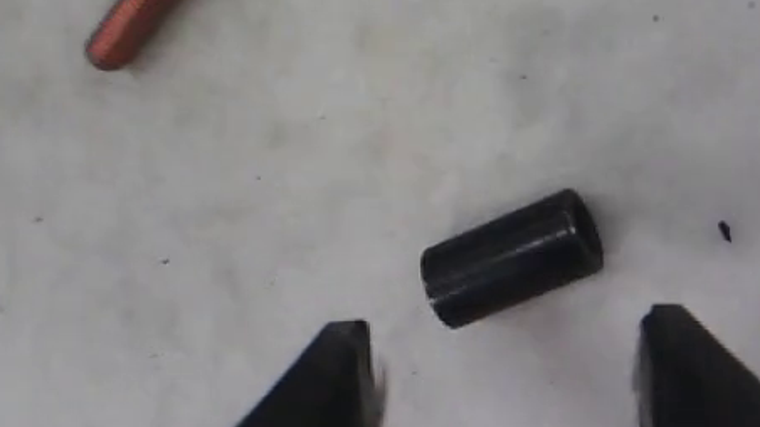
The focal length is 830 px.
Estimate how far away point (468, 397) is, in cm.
16.5
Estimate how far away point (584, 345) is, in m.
0.159
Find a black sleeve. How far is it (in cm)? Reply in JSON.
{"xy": [513, 256], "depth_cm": 14.6}
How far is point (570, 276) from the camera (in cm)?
14.8
